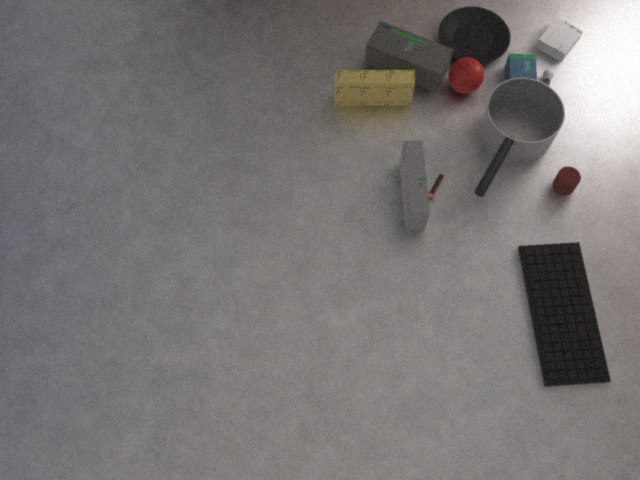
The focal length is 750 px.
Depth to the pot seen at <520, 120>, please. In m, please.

1.73

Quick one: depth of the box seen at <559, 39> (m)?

1.79

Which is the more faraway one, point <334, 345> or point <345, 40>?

point <345, 40>

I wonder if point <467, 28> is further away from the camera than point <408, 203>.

Yes.

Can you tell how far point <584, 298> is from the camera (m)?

1.54

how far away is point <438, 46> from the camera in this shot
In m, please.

1.73

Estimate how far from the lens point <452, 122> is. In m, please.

1.73

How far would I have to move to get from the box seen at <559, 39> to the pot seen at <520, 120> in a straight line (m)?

0.24

